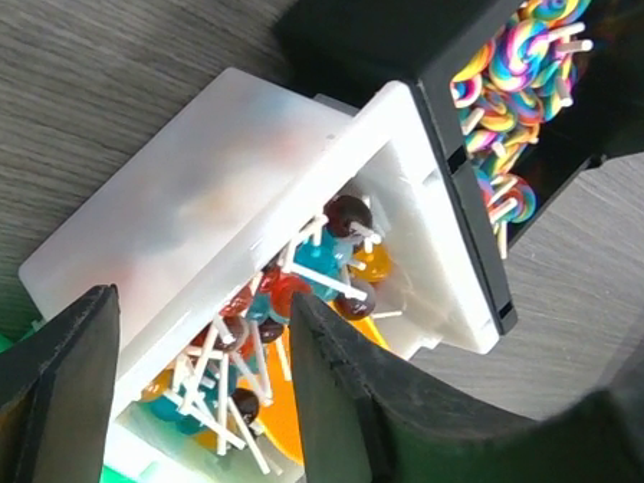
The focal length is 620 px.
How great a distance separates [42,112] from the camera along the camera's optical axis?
176 millimetres

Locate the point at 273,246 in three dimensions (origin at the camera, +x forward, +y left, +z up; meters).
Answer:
(0.152, 0.012, -0.001)

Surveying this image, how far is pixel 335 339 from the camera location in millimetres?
109

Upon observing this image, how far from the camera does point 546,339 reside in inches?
20.45

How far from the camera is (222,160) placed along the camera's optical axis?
0.579 feet

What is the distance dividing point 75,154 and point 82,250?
3.3cm

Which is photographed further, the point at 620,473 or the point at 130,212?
the point at 130,212

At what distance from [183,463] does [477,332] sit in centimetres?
12.7

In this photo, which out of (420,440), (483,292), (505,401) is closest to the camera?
(420,440)

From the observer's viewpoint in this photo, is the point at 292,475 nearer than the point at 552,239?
Yes

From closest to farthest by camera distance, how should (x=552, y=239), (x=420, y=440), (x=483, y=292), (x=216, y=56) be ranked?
(x=420, y=440), (x=216, y=56), (x=483, y=292), (x=552, y=239)

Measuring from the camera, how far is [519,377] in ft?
1.703

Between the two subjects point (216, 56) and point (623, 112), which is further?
point (623, 112)

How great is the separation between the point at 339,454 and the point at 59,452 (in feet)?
0.135

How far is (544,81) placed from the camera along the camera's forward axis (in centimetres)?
25.5

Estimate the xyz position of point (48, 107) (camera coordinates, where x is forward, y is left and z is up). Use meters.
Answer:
(0.176, 0.083, 0.041)

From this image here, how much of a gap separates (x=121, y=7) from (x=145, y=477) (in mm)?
135

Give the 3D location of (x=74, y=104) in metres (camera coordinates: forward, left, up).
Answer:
(0.181, 0.077, 0.043)

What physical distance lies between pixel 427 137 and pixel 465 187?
0.093ft

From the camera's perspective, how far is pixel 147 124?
20.1 cm

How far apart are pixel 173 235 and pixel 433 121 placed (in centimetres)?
7.5

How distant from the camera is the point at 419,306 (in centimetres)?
26.6

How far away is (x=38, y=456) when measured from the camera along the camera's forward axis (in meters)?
0.076
